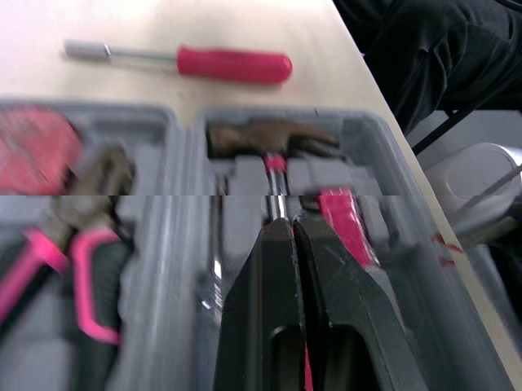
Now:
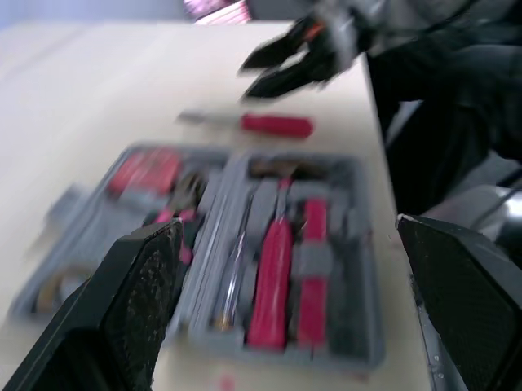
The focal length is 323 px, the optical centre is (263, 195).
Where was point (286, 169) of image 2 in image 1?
[273, 138]
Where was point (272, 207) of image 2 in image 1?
[262, 208]
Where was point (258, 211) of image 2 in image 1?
[240, 219]
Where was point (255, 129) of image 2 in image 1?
[203, 71]
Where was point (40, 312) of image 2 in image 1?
out of view
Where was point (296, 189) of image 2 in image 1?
[296, 173]
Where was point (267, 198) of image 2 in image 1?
[252, 192]
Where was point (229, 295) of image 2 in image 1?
out of view
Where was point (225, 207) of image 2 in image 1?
[178, 215]
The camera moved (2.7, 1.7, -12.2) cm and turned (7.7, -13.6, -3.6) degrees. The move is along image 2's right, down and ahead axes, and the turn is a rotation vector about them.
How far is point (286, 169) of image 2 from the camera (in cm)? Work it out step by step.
In image 1: (273, 138)
Lens distortion: small
Corrected for the turn = (273, 138) rotated by (-7.7, 13.6, 3.6) degrees = (353, 184)
Parallax in x = 353 - 286 = 67 px
Pixels from centre = 353 - 263 = 90 px
Depth = (focal length * move right - pixels from centre * move ahead) / parallax = (323 * 2.7 - 90 * (-12.2)) / 67 = (872.1 - (-1098)) / 67 = 1970.1 / 67 = 29.4 cm
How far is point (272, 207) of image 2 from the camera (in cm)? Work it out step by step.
In image 1: (262, 208)
Lens distortion: small
Corrected for the turn = (262, 208) rotated by (-7.7, 13.6, 3.6) degrees = (338, 256)
Parallax in x = 338 - 272 = 66 px
Pixels from centre = 338 - 263 = 75 px
Depth = (focal length * move right - pixels from centre * move ahead) / parallax = (323 * 2.7 - 75 * (-12.2)) / 66 = (872.1 - (-915)) / 66 = 1787.1 / 66 = 27.1 cm
